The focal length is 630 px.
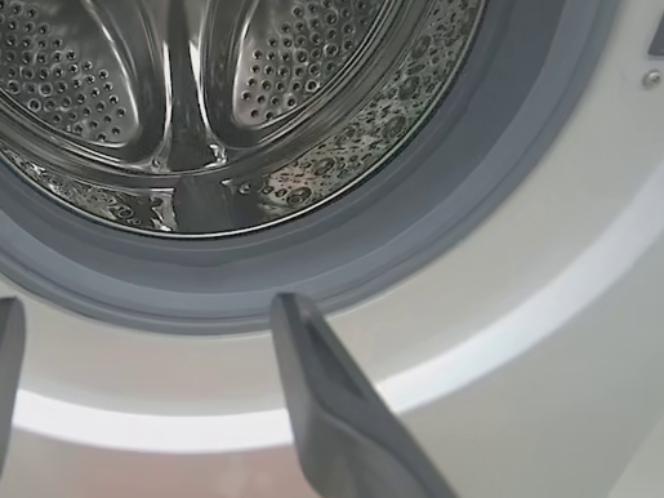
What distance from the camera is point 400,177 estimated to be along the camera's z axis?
0.365 meters

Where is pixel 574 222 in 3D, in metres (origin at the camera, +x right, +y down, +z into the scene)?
(0.119, -0.013, 0.372)

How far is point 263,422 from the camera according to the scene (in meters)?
0.381

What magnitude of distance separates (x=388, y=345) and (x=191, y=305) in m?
0.120

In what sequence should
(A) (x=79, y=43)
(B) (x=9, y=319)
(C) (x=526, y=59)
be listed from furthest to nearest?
(A) (x=79, y=43) → (C) (x=526, y=59) → (B) (x=9, y=319)

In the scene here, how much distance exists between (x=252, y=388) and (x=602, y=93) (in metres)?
0.230

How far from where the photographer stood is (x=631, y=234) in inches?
14.74

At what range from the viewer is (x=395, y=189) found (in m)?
0.354

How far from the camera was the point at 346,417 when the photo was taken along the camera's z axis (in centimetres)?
8.2

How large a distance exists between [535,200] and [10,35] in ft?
1.550

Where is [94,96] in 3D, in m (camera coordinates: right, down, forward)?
(-0.229, -0.153, 0.594)

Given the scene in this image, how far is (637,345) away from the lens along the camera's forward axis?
415mm

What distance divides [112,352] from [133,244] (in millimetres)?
62

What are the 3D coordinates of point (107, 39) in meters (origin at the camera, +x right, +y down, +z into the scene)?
(-0.207, -0.200, 0.570)

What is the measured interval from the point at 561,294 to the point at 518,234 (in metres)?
0.045

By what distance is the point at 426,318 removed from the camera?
38.2 centimetres

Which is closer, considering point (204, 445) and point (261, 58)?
point (204, 445)

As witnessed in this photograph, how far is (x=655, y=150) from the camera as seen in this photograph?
1.183 feet

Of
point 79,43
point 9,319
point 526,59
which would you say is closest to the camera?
point 9,319

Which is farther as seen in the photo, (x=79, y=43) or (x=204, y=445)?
(x=79, y=43)

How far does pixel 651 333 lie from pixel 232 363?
23.2 centimetres

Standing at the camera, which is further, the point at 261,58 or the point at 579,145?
the point at 261,58

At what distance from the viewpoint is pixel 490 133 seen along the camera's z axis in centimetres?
33.4
